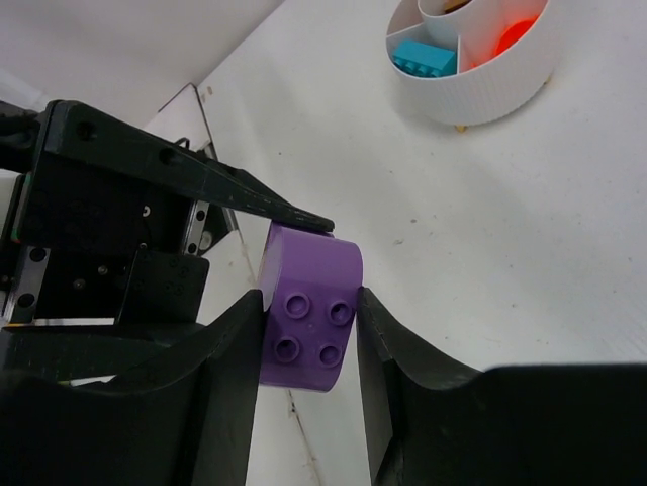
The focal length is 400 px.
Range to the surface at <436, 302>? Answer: 14.7 inches
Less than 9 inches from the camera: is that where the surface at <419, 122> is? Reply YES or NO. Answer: NO
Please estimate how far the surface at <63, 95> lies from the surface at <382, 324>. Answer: 33.2 inches
